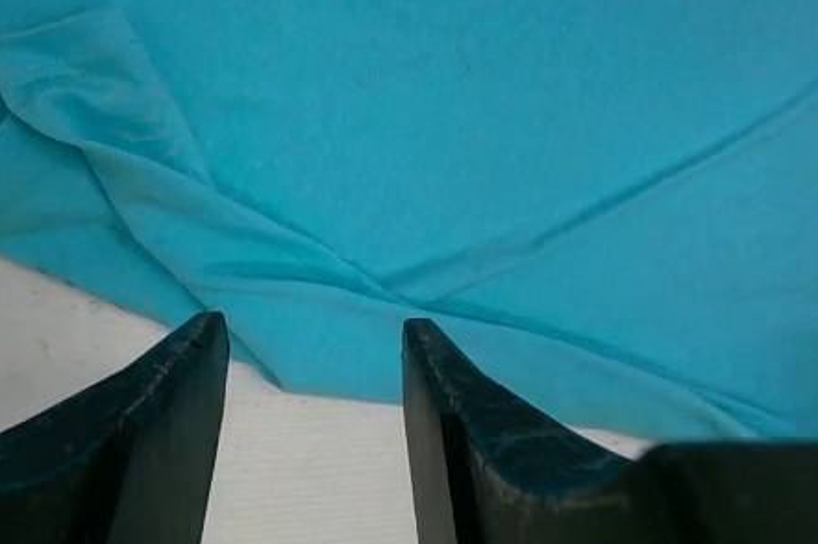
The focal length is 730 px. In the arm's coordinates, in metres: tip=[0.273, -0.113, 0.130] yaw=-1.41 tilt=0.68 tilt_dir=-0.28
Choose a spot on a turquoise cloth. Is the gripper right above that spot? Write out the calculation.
Turquoise cloth: at (563, 78)
Where the gripper would land: (220, 215)
Offset right in the picture ≈ 0.133 m
Offset up in the picture ≈ 0.044 m
Picture right, in the arm's axes = (cos(yaw), sin(yaw)) = (cos(-1.41), sin(-1.41)) = (0.160, -0.987)
Picture up, in the arm's axes = (-sin(yaw), cos(yaw)) = (0.987, 0.160)
Move = offset right * picture right + offset up * picture up = 0.133 * (0.160, -0.987) + 0.044 * (0.987, 0.160) = (0.065, -0.124) m
New position = tip + move = (0.273, -0.113) + (0.065, -0.124) = (0.338, -0.237) m
Distance to move = sqrt(0.065^2 + (-0.124)^2) = 0.140 m
Lined up (within 0.02 m)? 0.140 >= 0.02, so no
